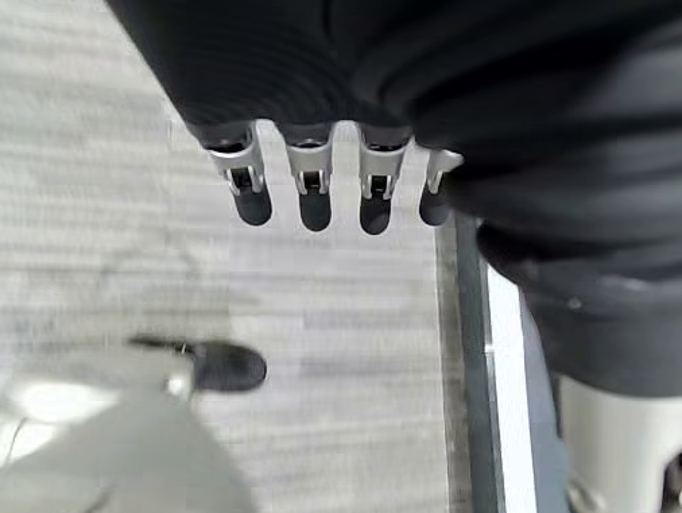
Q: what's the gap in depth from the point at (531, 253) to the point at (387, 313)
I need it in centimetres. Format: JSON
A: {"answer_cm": 60.4}
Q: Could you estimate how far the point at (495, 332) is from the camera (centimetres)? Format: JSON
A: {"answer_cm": 55.0}
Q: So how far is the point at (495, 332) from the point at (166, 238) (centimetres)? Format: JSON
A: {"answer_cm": 47.1}
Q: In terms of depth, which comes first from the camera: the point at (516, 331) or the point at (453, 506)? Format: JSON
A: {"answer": "point at (516, 331)"}
